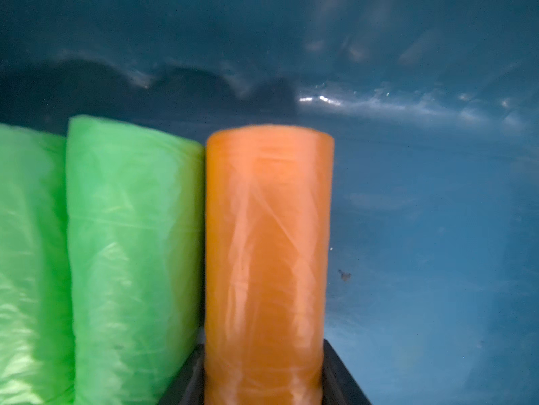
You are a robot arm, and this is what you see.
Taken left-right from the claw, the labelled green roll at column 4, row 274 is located 7 centimetres to the left.
